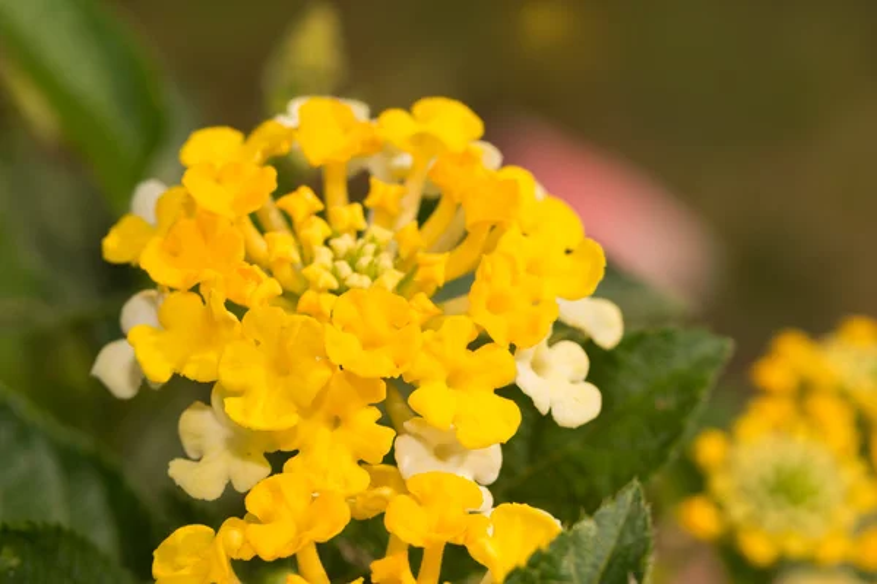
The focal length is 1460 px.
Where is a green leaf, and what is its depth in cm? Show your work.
Pixel: (623, 422)
Edge pixels: (500, 501), (719, 337)
Apparent size = sqrt((719 - 500)^2 + (501 - 337)^2) = 274 px
Physical size: about 2.2 cm
Depth = focal length * physical size / apparent size = 1460 * 2.2 / 274 = 11.7 cm
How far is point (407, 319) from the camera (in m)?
0.10
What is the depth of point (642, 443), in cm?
11.5
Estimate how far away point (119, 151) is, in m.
0.17
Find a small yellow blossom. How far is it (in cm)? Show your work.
Pixel: (782, 482)
Edge pixels: (680, 519), (858, 454)
Apparent size = sqrt((858 - 680)^2 + (519 - 454)^2) = 189 px
Physical size: about 1.9 cm
Depth = focal length * physical size / apparent size = 1460 * 1.9 / 189 = 14.7 cm
